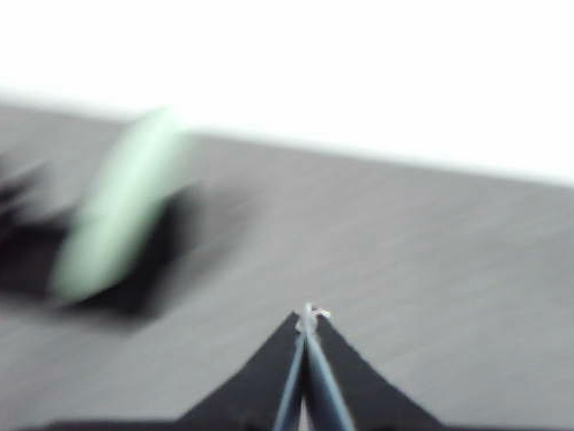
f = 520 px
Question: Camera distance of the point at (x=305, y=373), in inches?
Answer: 4.5 inches.

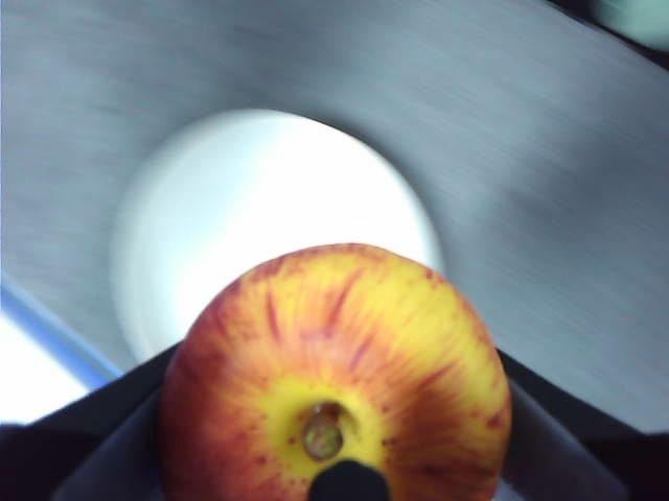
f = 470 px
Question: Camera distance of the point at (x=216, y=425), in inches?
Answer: 3.2 inches.

